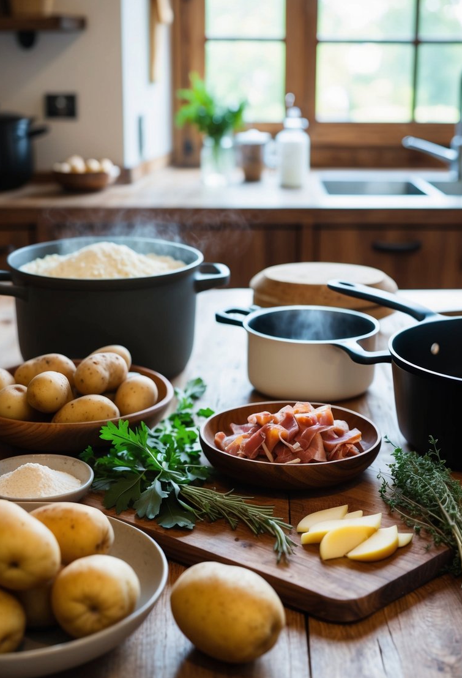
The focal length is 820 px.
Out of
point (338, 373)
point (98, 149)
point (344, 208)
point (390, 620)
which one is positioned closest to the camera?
point (390, 620)

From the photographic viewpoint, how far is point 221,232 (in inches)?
114

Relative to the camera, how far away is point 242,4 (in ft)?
12.4

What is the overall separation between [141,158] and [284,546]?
2900 millimetres

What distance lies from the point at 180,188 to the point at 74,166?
1.40 feet

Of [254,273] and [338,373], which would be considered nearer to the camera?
[338,373]

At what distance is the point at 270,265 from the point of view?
2928 mm

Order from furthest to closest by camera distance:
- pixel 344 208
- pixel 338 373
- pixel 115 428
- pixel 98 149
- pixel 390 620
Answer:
pixel 98 149 > pixel 344 208 > pixel 338 373 > pixel 115 428 > pixel 390 620

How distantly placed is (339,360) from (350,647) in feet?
1.90

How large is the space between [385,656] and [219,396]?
0.68 metres

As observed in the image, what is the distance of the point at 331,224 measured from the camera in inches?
113

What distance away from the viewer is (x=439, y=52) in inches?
148

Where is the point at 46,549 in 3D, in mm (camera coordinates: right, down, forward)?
(-154, 176, 677)

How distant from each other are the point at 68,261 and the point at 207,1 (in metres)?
2.77

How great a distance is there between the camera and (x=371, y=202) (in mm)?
2939

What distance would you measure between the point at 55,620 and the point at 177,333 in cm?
73

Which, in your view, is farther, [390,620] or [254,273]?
[254,273]

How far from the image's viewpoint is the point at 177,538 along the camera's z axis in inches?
35.4

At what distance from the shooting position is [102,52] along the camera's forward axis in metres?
3.22

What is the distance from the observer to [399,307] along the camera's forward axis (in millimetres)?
1283

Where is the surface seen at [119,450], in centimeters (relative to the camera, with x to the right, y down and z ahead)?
(-14, 14, 102)

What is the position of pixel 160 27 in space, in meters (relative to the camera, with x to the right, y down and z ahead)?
(-0.31, -1.35, 3.54)

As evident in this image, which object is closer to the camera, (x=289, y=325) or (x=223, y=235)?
(x=289, y=325)
